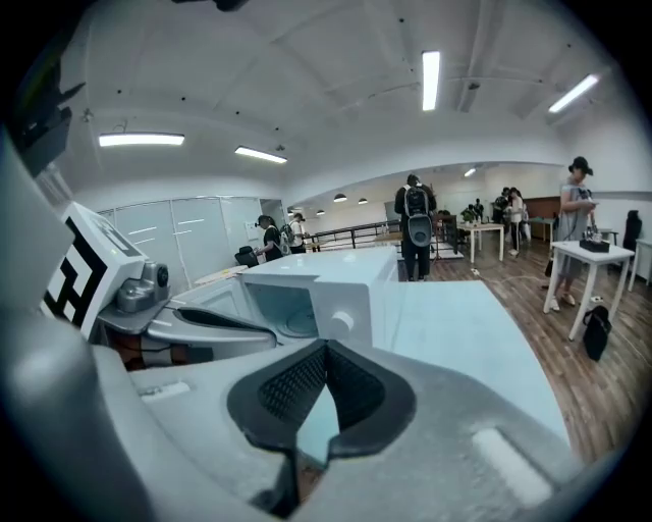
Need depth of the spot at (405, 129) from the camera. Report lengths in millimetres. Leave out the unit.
2639
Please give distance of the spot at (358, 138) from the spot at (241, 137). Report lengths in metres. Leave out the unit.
2.694
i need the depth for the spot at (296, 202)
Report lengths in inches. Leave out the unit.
176.5
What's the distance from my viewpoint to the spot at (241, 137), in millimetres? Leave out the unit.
2518
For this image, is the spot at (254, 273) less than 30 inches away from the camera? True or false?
true
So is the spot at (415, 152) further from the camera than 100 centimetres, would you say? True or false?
true
